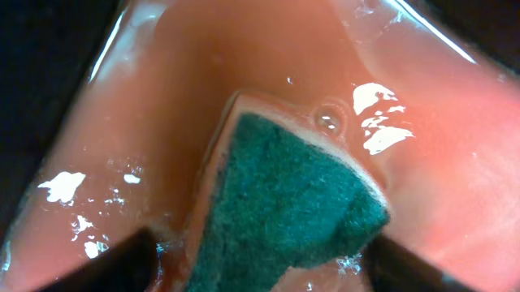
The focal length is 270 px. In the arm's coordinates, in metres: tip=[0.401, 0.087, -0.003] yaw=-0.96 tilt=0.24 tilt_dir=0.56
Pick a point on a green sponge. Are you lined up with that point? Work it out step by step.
Green sponge: at (296, 215)
Where the gripper would land: (258, 239)
Error right in the picture ≈ 0.010 m
Error up in the picture ≈ 0.018 m
Picture right, in the arm's axes = (cos(yaw), sin(yaw)) = (cos(-0.96), sin(-0.96)) = (0.574, -0.819)
Picture up, in the arm's axes = (-sin(yaw), cos(yaw)) = (0.819, 0.574)
Move = error right × picture right + error up × picture up = 0.010 × (0.574, -0.819) + 0.018 × (0.819, 0.574) = (0.020, 0.002) m
Target = tip + move = (0.401, 0.087) + (0.020, 0.002) = (0.421, 0.089) m
Length of the move = √(0.020² + 0.002²) = 0.02010 m
Lined up (within 0.02 m)? 0.02010 ≥ 0.02, so no
